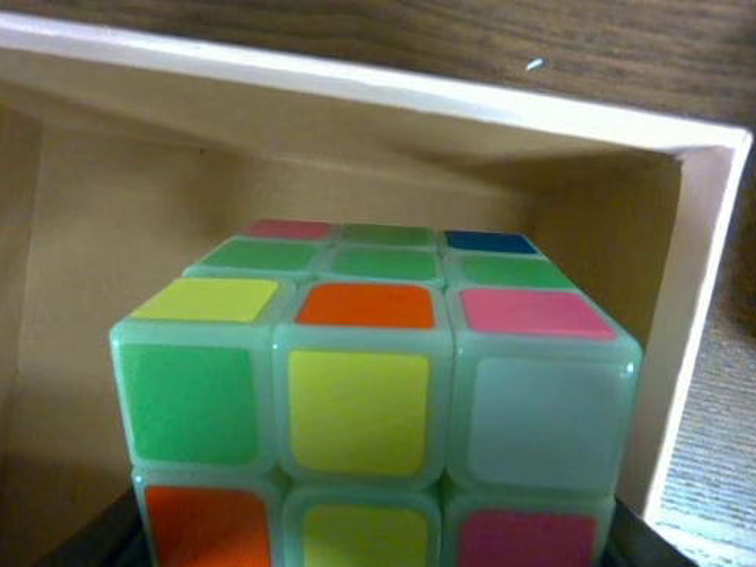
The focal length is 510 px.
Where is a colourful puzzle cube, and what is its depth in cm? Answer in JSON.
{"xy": [353, 526], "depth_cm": 6.3}
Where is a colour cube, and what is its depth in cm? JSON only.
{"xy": [380, 367], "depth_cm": 5.5}
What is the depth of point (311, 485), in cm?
6.1
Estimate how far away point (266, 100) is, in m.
0.091
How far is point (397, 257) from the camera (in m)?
0.082
